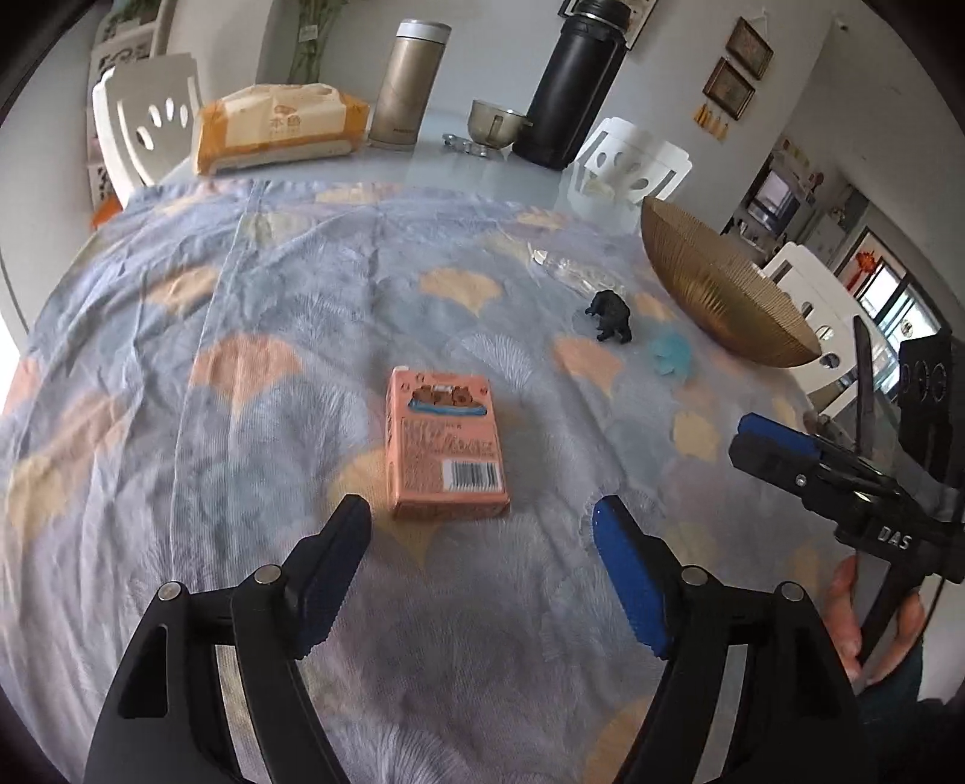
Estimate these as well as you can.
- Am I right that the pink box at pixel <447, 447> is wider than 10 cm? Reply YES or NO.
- NO.
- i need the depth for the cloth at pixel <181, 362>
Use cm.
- The cloth at pixel <181, 362> sits about 12.9 cm away.
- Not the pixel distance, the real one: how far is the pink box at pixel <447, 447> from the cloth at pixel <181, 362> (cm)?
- approx 12.9 cm
